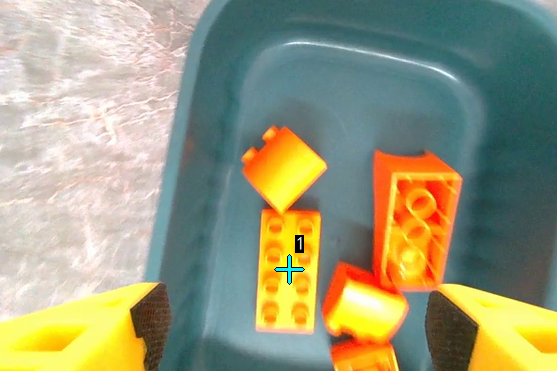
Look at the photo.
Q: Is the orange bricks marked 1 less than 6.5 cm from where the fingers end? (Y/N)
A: N
